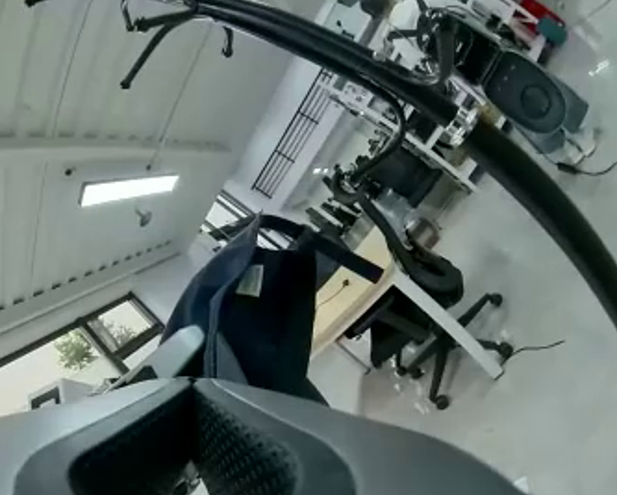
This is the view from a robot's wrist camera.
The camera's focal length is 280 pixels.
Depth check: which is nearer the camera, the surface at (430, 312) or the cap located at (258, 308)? The cap located at (258, 308), it seems.
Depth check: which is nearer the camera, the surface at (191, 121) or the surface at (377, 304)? The surface at (377, 304), it seems.
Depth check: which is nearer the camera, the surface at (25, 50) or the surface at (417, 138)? The surface at (25, 50), it seems.
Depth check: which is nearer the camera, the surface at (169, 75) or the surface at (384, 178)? The surface at (169, 75), it seems.
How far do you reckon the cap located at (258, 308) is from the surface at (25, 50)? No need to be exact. I'd say 1.9 m.
